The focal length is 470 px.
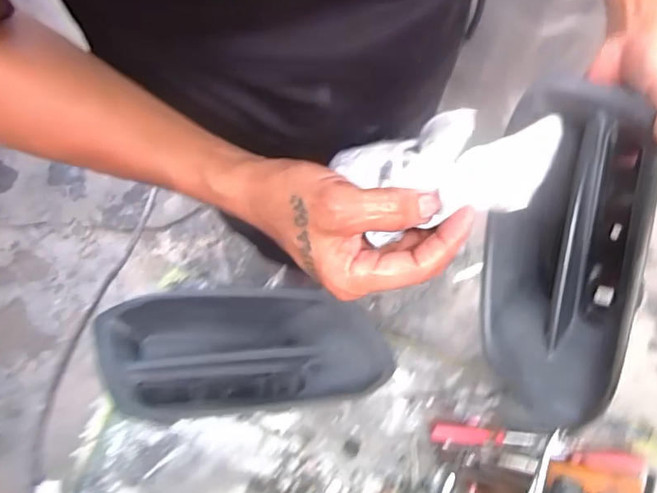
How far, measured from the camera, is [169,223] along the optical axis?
133.1cm

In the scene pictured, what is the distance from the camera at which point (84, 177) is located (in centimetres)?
137.5

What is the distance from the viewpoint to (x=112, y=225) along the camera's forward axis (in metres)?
1.348

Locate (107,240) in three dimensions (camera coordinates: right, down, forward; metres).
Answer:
(-0.607, -0.015, 1.341)

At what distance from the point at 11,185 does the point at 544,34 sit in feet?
4.747

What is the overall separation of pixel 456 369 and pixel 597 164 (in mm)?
266

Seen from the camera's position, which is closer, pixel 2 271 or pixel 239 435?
pixel 239 435

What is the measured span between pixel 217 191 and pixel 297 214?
0.058 metres

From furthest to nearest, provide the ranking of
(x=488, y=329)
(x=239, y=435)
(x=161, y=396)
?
(x=239, y=435), (x=161, y=396), (x=488, y=329)

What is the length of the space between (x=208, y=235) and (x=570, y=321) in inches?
43.83

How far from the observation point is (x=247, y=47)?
29.6 cm

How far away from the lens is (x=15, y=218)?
135.0 cm

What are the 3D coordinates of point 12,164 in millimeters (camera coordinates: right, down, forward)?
(-868, -223, 1361)

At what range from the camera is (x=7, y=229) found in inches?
52.76

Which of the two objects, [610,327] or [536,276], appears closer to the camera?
[610,327]

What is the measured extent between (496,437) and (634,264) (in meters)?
0.258

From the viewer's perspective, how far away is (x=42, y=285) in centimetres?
133.0

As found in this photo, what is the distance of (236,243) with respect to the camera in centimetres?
137.1

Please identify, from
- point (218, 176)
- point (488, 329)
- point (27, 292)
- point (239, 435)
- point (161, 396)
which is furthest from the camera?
point (27, 292)

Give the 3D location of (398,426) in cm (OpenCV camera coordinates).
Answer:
(8.0, 20.5, 52.4)

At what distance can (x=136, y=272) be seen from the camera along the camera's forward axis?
4.290ft

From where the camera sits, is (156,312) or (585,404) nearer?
(585,404)

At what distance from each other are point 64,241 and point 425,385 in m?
1.190
